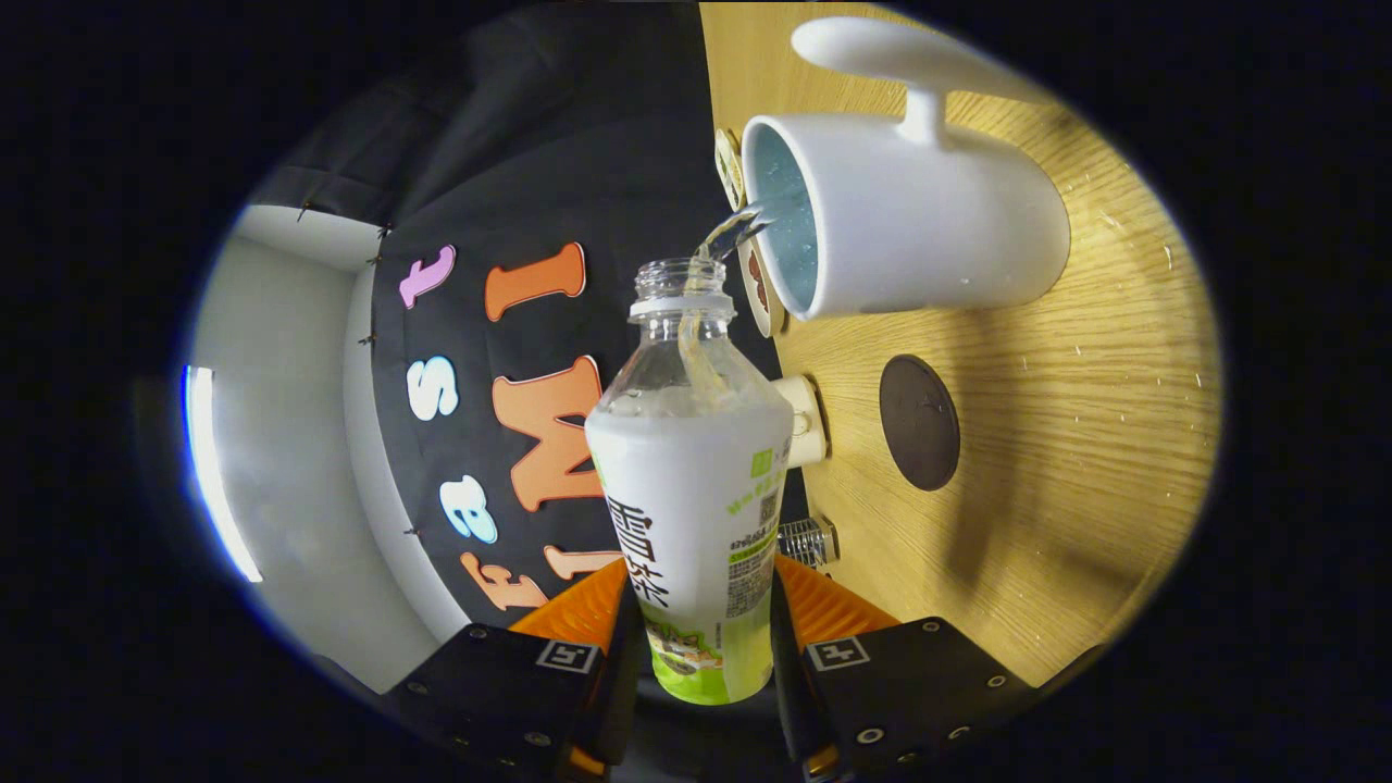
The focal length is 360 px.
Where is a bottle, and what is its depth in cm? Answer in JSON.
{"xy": [688, 425], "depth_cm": 7.9}
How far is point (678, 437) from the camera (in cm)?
7.8
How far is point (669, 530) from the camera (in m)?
0.085
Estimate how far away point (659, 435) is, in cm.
7.8
